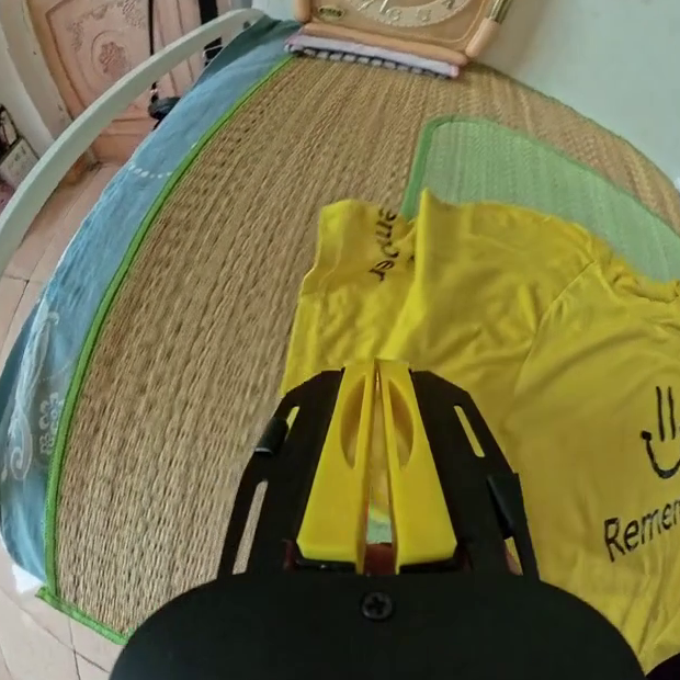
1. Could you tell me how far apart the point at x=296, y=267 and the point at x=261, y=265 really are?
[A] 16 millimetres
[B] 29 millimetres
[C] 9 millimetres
B
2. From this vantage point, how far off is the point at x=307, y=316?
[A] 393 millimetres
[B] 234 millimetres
B
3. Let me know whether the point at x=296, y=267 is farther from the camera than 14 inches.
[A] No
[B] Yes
A
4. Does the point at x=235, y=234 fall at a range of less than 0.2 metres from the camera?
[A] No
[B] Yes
A
